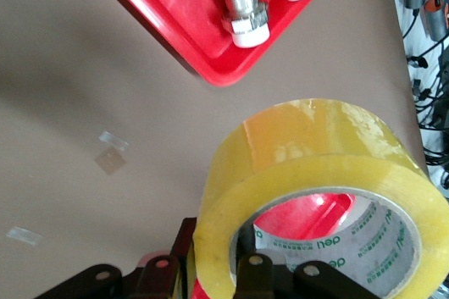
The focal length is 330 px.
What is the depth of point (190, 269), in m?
0.134
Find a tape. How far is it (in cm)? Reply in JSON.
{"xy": [300, 148], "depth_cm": 12.1}
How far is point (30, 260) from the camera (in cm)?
35.2
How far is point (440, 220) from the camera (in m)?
0.127
